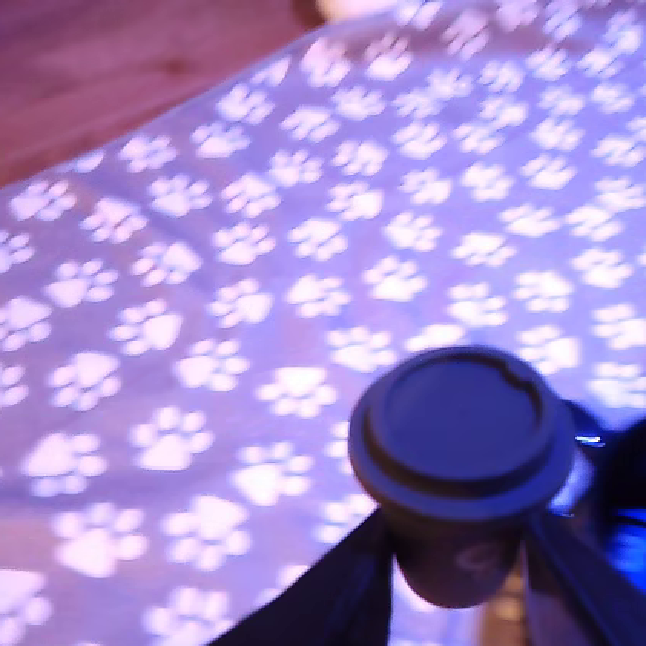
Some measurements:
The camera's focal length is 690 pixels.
For the paw-print cloth at [238, 307] to end up at the coffee cup, does it shift right or left?
=> right
For the coffee cup to reach the paw-print cloth at [238, 307], which depth direction relative to the camera is needed: farther or closer?
=> farther
Does the width of the coffee cup fall short of 1.8 centimeters?
=> no
Direction in the image for moving the paw-print cloth at [238, 307] to the coffee cup? Answer up or down.
=> down
